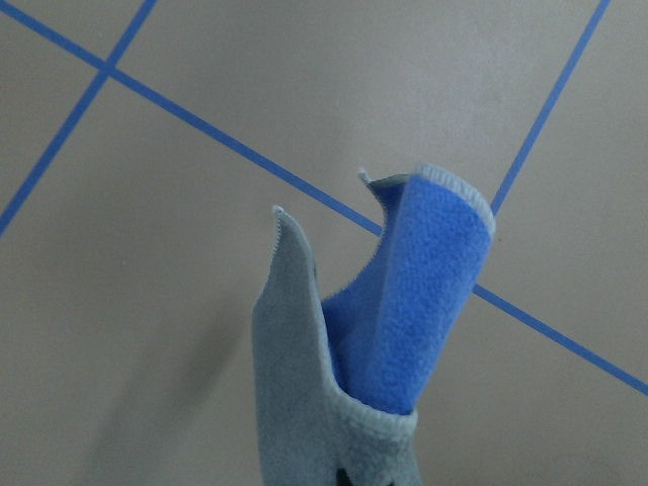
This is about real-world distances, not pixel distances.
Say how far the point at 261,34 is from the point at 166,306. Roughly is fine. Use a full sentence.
From the point at 261,34 to the point at 166,306 it is 279 mm.
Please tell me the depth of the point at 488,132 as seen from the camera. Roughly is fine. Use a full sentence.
Looking through the camera, the point at 488,132 is about 489 mm away.
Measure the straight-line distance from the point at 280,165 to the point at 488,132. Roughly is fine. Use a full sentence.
The direct distance between the point at 280,165 and the point at 488,132 works out to 220 mm.
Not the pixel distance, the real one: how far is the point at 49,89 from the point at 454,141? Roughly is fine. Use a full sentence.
distance from the point at 49,89 to the point at 454,141 is roughly 394 mm
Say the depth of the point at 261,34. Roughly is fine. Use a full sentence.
From the lens, the point at 261,34 is about 464 mm away.
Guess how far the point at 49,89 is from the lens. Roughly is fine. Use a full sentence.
Along the camera's viewing axis, the point at 49,89 is 433 mm out.
